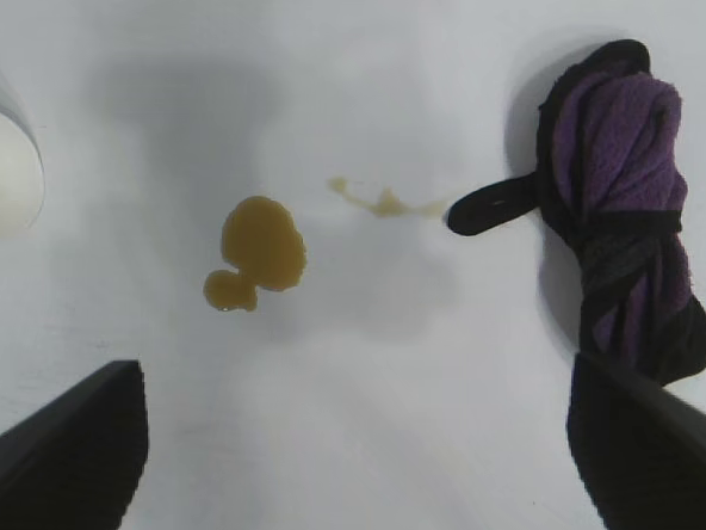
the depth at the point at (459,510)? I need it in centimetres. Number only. 27.7
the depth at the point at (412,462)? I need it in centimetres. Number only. 28.1
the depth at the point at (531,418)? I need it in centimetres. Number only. 26.9
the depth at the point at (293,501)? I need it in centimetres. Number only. 29.4
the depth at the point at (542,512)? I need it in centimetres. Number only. 26.9
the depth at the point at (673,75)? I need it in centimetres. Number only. 24.5
